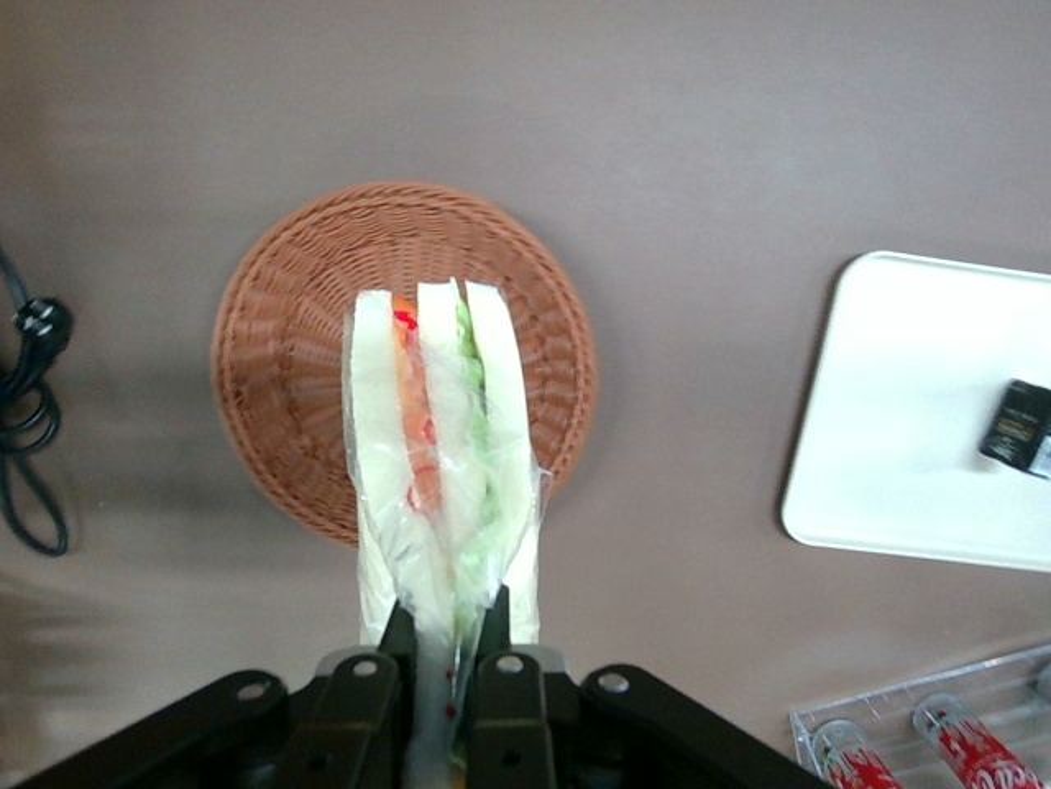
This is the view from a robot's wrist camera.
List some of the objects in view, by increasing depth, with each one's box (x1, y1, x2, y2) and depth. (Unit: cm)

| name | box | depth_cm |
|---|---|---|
| brown wicker basket | [212, 182, 598, 546] | 51.7 |
| black power cable | [0, 247, 72, 557] | 53.8 |
| white tray | [782, 251, 1051, 570] | 54.9 |
| red soda can | [913, 694, 1044, 789] | 55.7 |
| clear plastic container | [790, 644, 1051, 789] | 63.9 |

